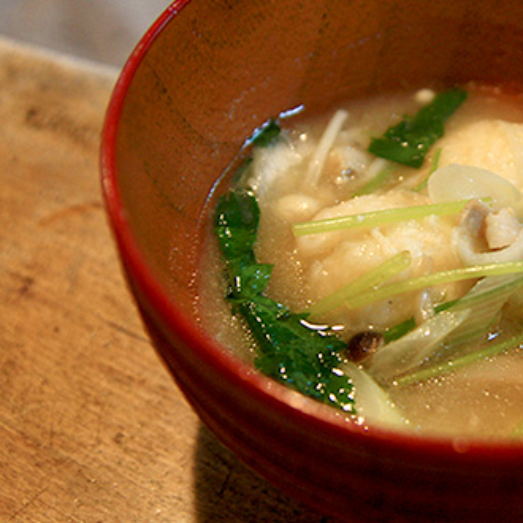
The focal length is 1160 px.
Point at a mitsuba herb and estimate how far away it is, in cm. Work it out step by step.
Location: (271, 317)
Endpoints: (217, 203), (346, 411)
Size in pixels = sqrt((346 - 217)^2 + (411 - 203)^2) = 245 px
Actual size: about 3.9 cm
Distance from the camera = focal length * actual size / size in pixels = 1160 * 3.9 / 245 = 18.5 cm
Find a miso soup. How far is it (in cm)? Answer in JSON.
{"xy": [460, 267], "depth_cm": 19.2}
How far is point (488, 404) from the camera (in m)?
0.181
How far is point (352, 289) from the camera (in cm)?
18.6
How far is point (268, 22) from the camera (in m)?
0.209
